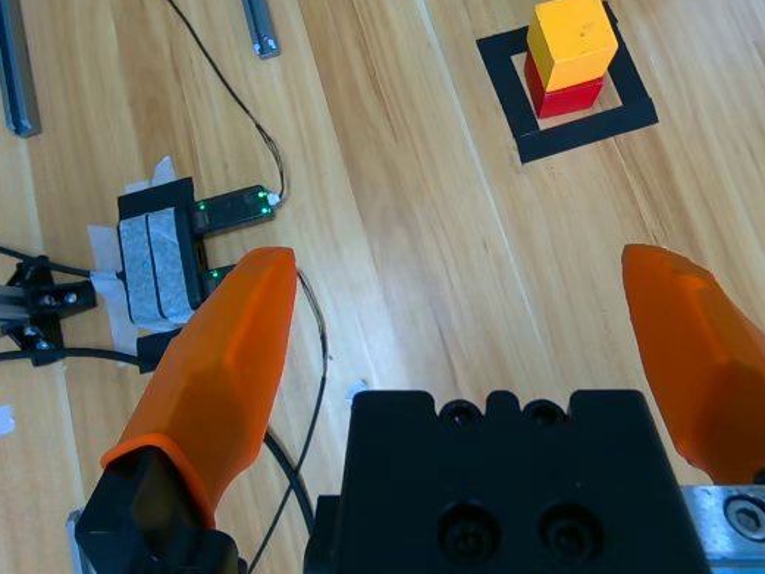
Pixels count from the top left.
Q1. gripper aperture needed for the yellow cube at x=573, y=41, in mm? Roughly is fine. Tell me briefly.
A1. Best guess: 50 mm.

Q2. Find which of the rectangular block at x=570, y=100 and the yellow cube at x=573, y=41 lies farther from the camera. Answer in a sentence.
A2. That would be the rectangular block.

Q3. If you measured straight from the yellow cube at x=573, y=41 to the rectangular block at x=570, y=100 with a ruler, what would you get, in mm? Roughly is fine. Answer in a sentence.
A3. My estimate is 61 mm.

